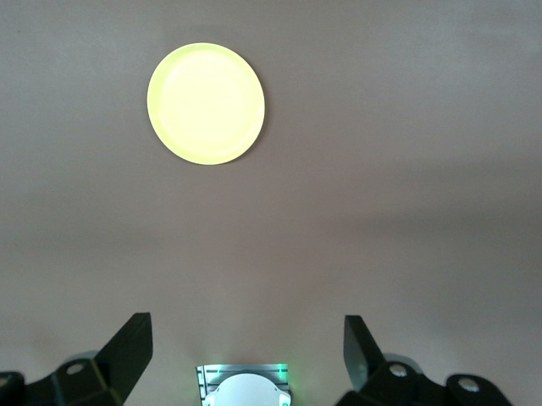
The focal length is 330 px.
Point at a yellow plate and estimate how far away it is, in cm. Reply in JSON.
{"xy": [206, 105], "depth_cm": 52.9}
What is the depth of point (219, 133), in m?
0.542
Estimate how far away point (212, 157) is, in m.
0.551
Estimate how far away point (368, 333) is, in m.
0.126
